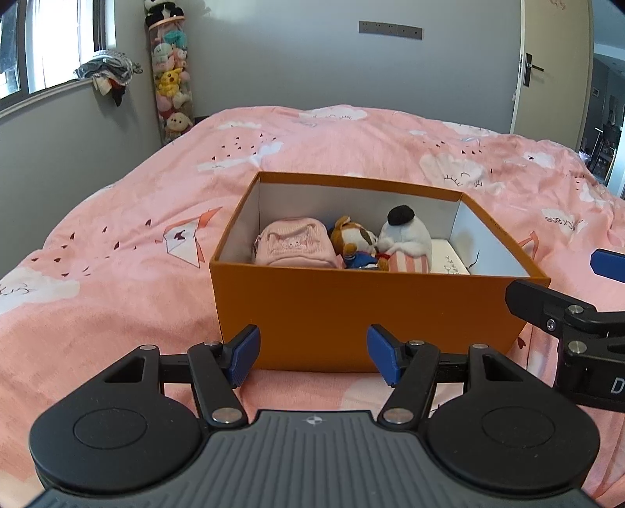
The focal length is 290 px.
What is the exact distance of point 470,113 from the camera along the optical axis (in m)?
1.616

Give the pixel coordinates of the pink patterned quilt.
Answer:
(117, 250)

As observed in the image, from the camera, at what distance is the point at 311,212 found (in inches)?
15.48

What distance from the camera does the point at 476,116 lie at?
1614 mm

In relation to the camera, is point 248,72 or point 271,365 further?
point 248,72

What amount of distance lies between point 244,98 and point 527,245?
1957 mm

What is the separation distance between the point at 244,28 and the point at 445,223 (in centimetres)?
193.0

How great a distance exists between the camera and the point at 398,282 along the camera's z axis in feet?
0.638

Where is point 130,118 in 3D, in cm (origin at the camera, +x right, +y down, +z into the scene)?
(-115.1, -90.6, 140.7)

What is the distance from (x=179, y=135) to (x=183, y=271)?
6.197 ft

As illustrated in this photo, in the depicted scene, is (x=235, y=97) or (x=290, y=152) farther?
(x=235, y=97)

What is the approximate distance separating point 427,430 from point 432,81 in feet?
6.826

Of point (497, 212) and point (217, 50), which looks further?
point (217, 50)

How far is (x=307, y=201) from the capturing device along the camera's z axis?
0.385 meters

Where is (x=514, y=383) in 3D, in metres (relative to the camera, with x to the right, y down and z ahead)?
(0.057, 0.034, 0.063)

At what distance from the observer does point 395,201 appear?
385 mm

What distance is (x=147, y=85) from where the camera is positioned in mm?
1486

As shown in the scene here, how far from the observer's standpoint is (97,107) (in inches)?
43.46

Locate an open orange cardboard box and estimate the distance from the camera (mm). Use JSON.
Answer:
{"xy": [352, 313], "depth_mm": 210}
